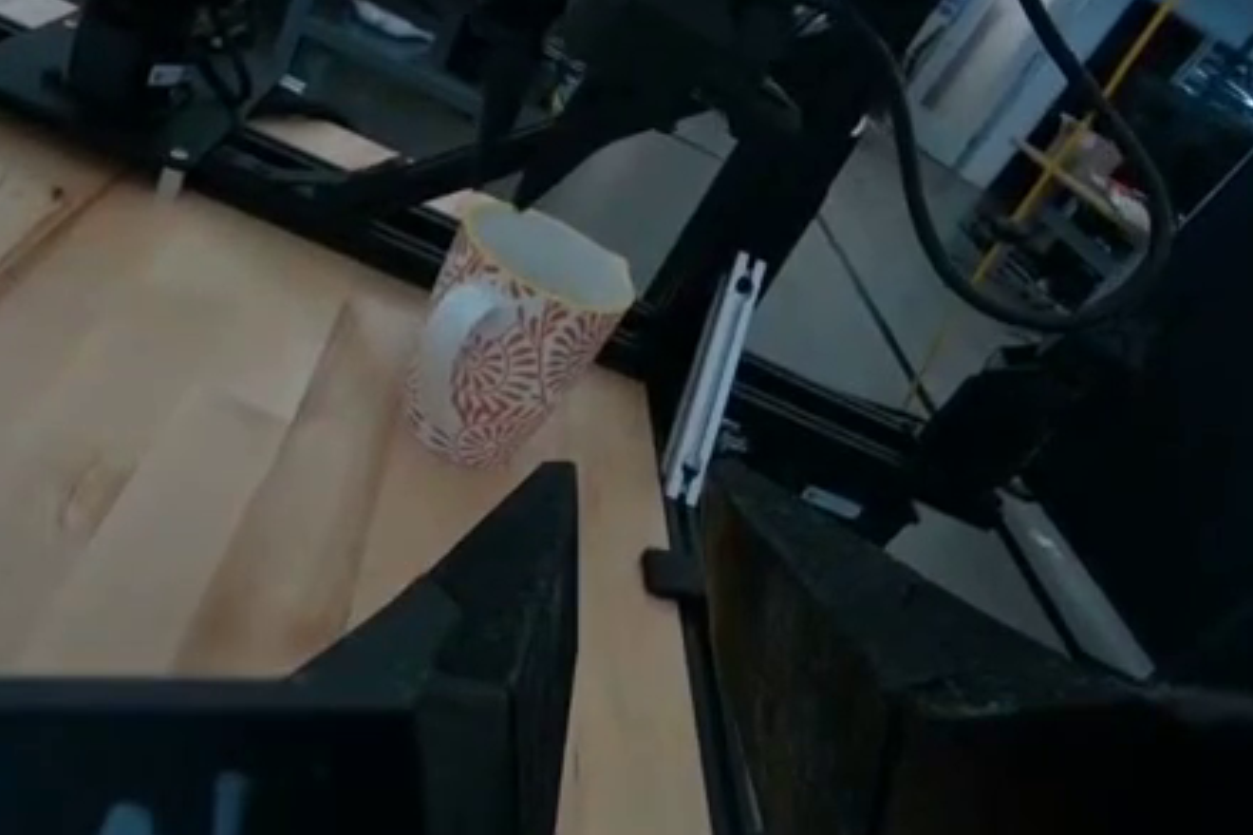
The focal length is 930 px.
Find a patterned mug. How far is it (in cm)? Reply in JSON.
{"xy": [536, 289], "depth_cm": 38.5}
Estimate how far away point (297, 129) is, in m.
0.646
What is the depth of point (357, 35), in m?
2.364
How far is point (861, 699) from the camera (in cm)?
6.4
